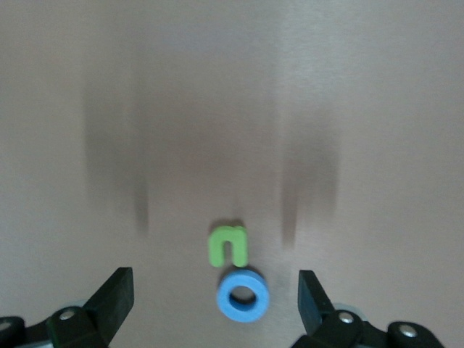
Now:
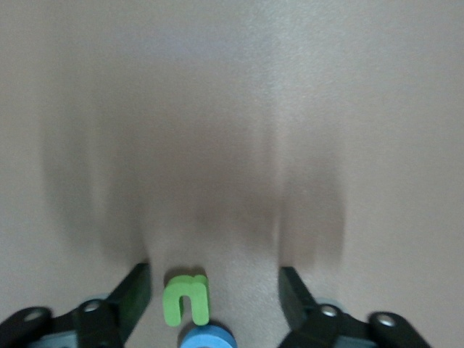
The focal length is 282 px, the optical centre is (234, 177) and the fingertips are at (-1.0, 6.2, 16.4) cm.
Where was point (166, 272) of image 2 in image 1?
[210, 223]
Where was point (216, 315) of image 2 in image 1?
[252, 260]
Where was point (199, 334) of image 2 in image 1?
[238, 275]
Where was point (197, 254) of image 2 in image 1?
[237, 208]
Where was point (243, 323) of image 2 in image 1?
[274, 270]
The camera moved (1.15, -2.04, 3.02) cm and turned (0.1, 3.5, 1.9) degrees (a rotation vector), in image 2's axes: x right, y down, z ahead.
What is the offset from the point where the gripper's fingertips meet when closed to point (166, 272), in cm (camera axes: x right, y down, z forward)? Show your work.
Match in image 1: (210, 223)
Lens distortion: small
Without the rotation = (210, 223) rotated by (-0.1, -3.5, -1.9) degrees = (194, 225)
Parallax in y = 225 − 272 = -47 px
Pixels from centre = 225 − 177 = 48 px
Depth = (focal length × move down − pixels from centre × move ahead) / parallax = (282 × (-2.04) − 48 × 3.02) / (-47) = (-575.28 − 144.96) / (-47) = -720.24 / (-47) = 15.3 cm
Right of the camera = (x − centre x) × depth / focal length = (166 − 234) × 15.3 / 282 = -3.7 cm
Down from the camera = (y − centre y) × depth / focal length = (272 − 177) × 15.3 / 282 = 5.2 cm
From the fingertips = (right, down, depth) − fingertips = (-3.7, 5.2, 15.3) − (-1.0, 6.2, 16.4) = (-2.7, -1.0, -1.1) cm
Between the fingers? maybe
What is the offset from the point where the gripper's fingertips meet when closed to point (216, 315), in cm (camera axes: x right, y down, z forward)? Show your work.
Match in image 1: (252, 260)
Lens distortion: small
Without the rotation = (252, 260) rotated by (-0.1, -3.5, -1.9) degrees = (238, 260)
Parallax in y = 260 − 315 = -55 px
Pixels from centre = 260 − 177 = 83 px
Depth = (focal length × move down − pixels from centre × move ahead) / parallax = (282 × (-2.04) − 83 × 3.02) / (-55) = (-575.28 − 250.66) / (-55) = -825.94 / (-55) = 15.0 cm
Right of the camera = (x − centre x) × depth / focal length = (216 − 234) × 15.0 / 282 = -1.0 cm
Down from the camera = (y − centre y) × depth / focal length = (315 − 177) × 15.0 / 282 = 7.3 cm
From the fingertips = (right, down, depth) − fingertips = (-1.0, 7.3, 15.0) − (-1.0, 6.2, 16.4) = (0.0, 1.1, -1.4) cm
Between the fingers? maybe
